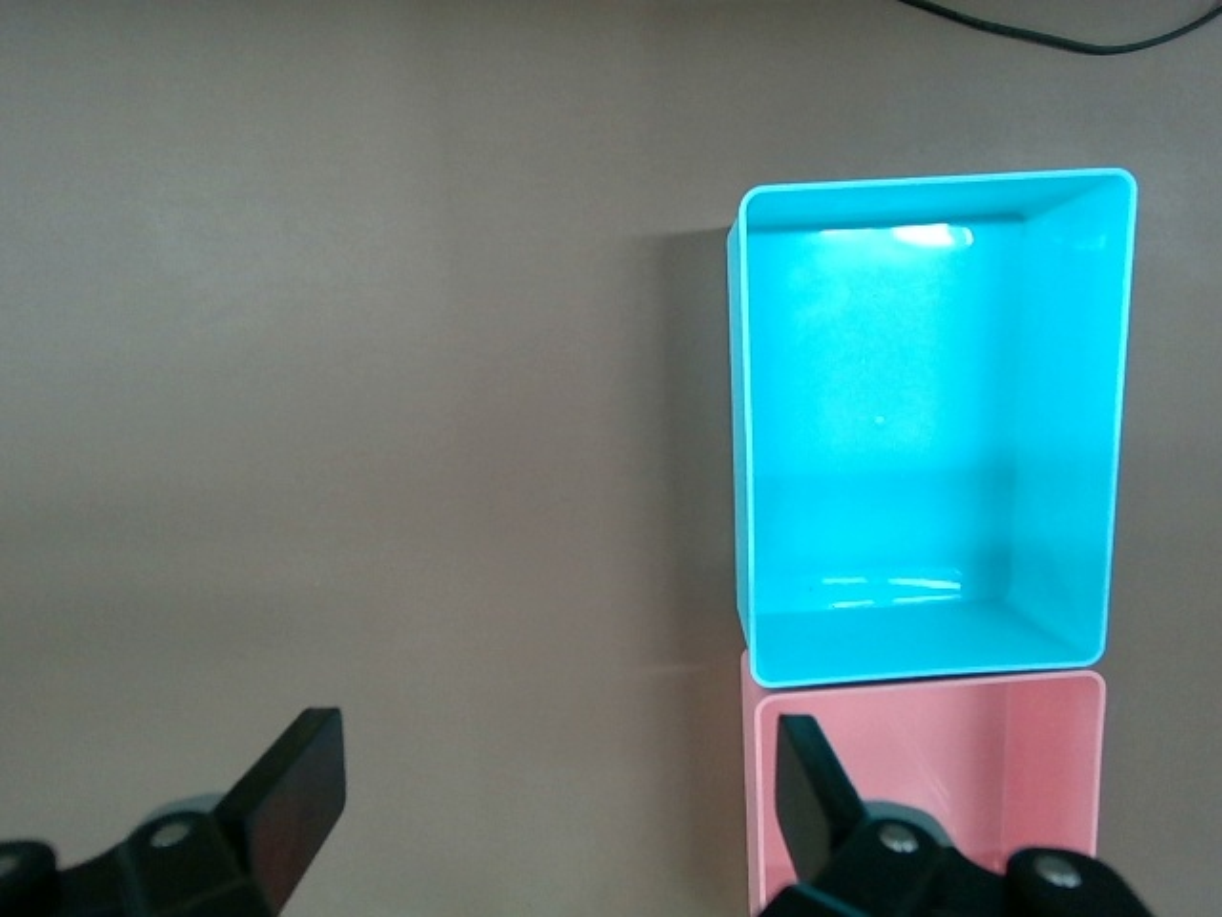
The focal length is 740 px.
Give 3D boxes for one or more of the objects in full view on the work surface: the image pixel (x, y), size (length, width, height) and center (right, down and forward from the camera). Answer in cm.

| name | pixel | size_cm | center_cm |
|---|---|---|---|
| blue plastic bin | [927, 373] | [32.1, 24.6, 9.6] | [20.0, -1.8, 50.9] |

